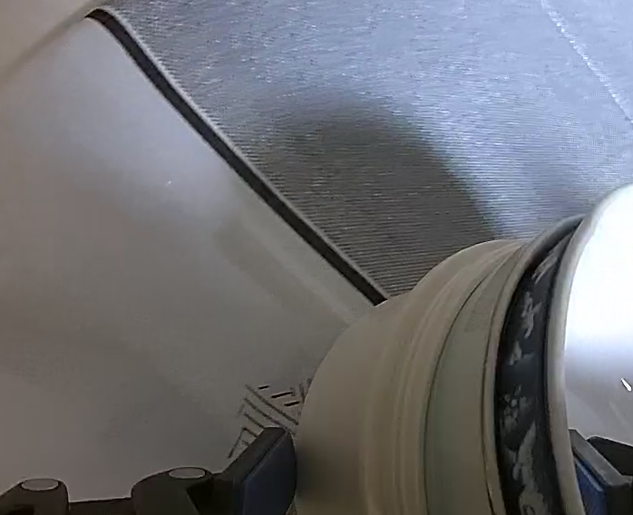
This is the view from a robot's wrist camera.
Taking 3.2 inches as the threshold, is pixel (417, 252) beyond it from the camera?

Yes.

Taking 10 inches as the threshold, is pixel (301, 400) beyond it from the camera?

No.

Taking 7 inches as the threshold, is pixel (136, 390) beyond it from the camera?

No.

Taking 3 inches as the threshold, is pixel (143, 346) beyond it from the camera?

Yes.

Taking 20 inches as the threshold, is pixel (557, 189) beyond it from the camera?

No.

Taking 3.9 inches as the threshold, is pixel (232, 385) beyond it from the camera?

Yes.

